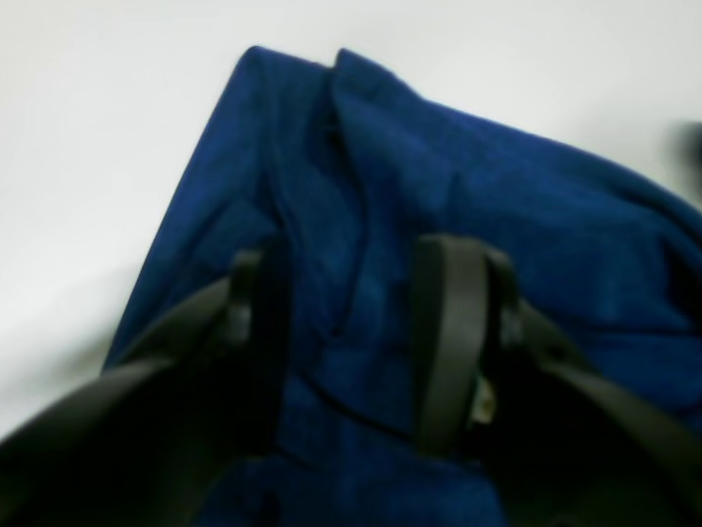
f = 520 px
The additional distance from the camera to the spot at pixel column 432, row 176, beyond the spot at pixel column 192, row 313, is 7.8 cm.
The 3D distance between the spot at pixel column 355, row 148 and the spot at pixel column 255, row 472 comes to 11.1 cm.
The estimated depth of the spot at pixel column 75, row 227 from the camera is 15.4 cm.
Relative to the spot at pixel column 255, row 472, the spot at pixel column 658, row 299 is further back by 3.8 cm.
